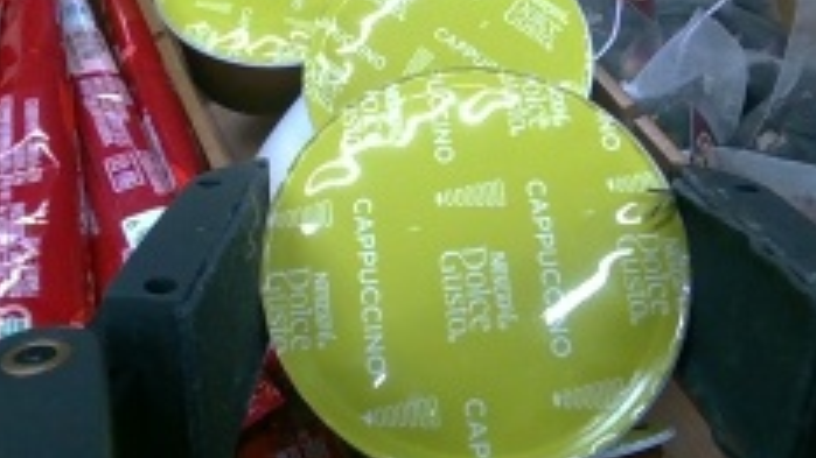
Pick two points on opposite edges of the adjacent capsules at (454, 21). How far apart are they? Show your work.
True size ~ 5.0 cm
Endpoints: (319, 38), (580, 7)
Apparent size = sqrt((580 - 319)**2 + (38 - 7)**2) = 263 px
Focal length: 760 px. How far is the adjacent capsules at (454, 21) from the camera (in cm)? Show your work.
Depth = focal length * true size / apparent size = 760 * 5.0 / 263 = 14.4 cm
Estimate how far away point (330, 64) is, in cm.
14.6
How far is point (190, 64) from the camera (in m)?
0.18
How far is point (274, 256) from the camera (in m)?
0.09
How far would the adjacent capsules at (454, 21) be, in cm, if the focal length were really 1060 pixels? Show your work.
Depth = focal length * true size / apparent size = 1060 * 5.0 / 263 = 20.2 cm
